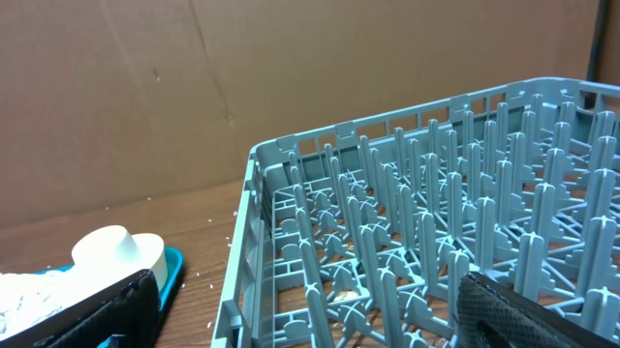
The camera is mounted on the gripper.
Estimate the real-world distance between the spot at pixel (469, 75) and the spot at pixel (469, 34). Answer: 0.071 meters
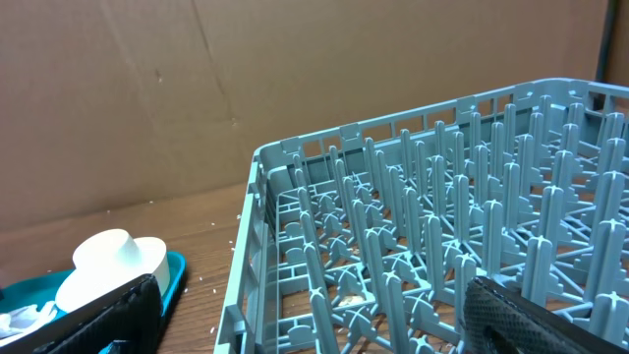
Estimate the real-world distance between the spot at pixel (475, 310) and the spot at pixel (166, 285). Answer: 0.367 meters
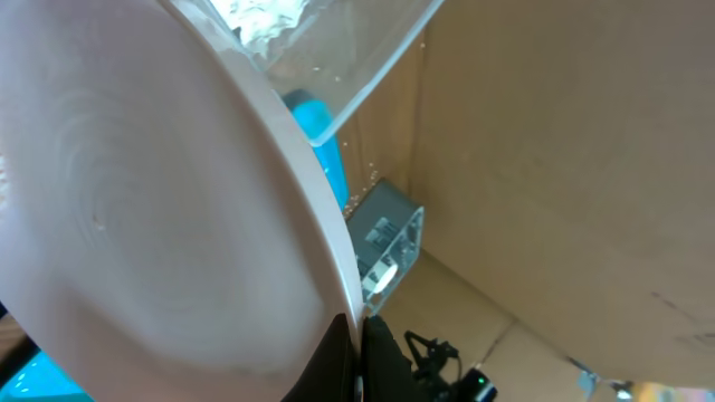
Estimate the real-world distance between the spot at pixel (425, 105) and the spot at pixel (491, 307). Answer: 0.842 meters
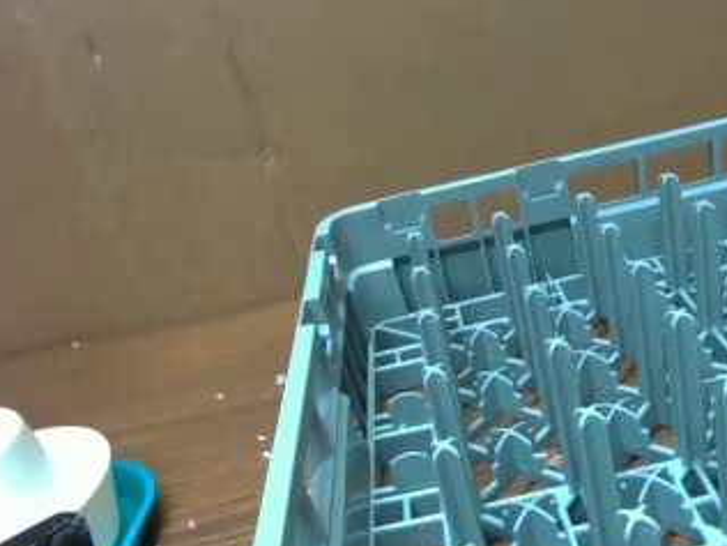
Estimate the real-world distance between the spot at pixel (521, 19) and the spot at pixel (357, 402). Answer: 0.315 meters
